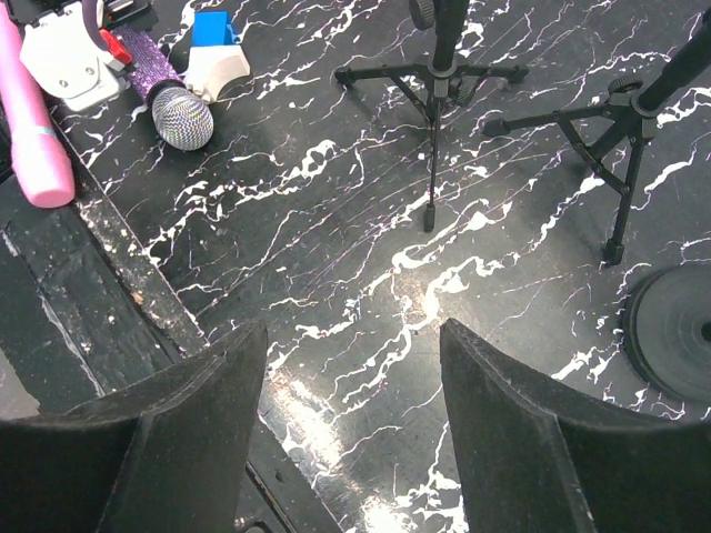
Question: In an upside-down mirrored copy of this picture, flipped only top to bottom, which half holds the purple glitter microphone at (183, 121): right or left?
Answer: left

Question: Which way should the gripper move sideways to bump into the purple glitter microphone at (183, 121), right or left, from the camera's view?
Answer: left

